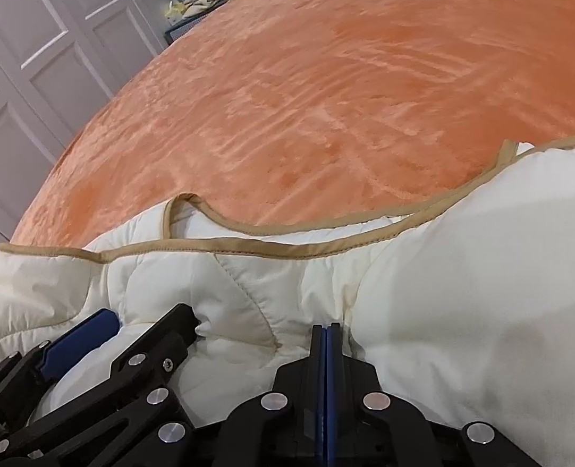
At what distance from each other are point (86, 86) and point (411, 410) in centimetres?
145.2

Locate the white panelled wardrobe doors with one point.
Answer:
(11, 6)

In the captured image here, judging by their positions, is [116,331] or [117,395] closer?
[117,395]

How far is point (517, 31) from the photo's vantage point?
20.2cm

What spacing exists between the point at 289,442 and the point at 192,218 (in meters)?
0.14

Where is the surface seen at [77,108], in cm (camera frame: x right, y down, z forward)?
(-83.4, -49.4, 102.6)

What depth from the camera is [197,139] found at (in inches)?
10.10

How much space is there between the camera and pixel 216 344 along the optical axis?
0.12 meters

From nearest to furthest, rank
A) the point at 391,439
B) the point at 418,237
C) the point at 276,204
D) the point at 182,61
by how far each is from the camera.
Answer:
the point at 391,439 → the point at 418,237 → the point at 276,204 → the point at 182,61

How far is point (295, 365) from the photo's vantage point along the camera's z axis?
0.09m

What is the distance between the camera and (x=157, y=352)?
0.11m

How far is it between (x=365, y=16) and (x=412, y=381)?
39.6 cm

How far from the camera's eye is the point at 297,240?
138mm

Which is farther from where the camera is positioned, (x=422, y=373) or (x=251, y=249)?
(x=251, y=249)

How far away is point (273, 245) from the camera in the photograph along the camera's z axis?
0.13m

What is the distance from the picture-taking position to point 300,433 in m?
0.07

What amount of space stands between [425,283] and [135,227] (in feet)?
0.53

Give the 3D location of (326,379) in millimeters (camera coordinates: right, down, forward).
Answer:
(10, 41, 84)
